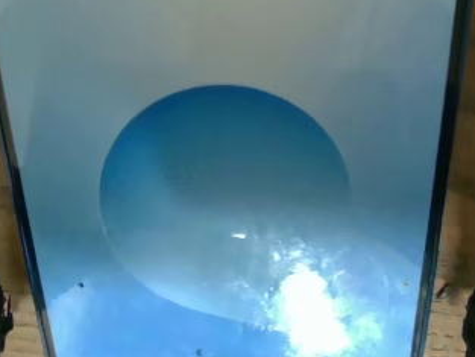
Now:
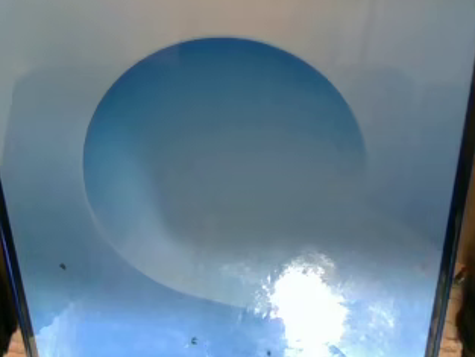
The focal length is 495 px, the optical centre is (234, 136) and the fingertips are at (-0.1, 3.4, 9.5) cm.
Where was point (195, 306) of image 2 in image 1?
[199, 320]
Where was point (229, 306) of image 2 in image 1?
[230, 320]
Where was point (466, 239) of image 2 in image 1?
[448, 258]
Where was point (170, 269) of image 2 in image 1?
[175, 286]
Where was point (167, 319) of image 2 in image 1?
[173, 333]
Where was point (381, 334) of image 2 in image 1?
[369, 346]
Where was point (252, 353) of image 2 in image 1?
out of view
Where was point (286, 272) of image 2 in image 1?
[281, 289]
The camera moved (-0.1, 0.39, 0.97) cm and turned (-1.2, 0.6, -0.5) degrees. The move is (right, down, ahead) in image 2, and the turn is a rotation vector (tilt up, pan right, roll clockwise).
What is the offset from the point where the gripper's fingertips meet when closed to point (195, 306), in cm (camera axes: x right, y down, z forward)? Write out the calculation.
Same point in image 1: (199, 320)
Lens distortion: small
With the camera's turn undone = (199, 320) rotated by (1.2, -0.6, 0.5) degrees = (193, 308)
Shift in x = 193 - 195 = -2 px, too small to triangulate
Depth by eye: about 8.5 cm
Right of the camera = (x - centre x) * depth / focal length = (195 - 234) * 8.5 / 495 = -0.7 cm
Down from the camera = (y - centre y) * depth / focal length = (306 - 136) * 8.5 / 495 = 2.9 cm
From the fingertips = (right, down, depth) - fingertips = (-0.7, 2.9, 8.5) - (-0.1, 3.4, 9.5) = (-0.6, -0.5, -1.0) cm
Between the fingers? yes
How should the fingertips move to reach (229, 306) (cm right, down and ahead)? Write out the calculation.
Same point in image 1: (230, 320)
Lens distortion: small
With the camera's turn undone = (230, 320) rotated by (1.2, -0.6, 0.5) degrees = (223, 308)
Shift in x = 223 - 229 = -6 px, too small to triangulate
Depth by eye: about 8.5 cm
Right of the camera = (x - centre x) * depth / focal length = (229 - 234) * 8.5 / 495 = -0.1 cm
Down from the camera = (y - centre y) * depth / focal length = (306 - 136) * 8.5 / 495 = 2.9 cm
From the fingertips = (right, down, depth) - fingertips = (-0.1, 2.9, 8.5) - (-0.1, 3.4, 9.5) = (0.0, -0.5, -1.0) cm
Between the fingers? yes
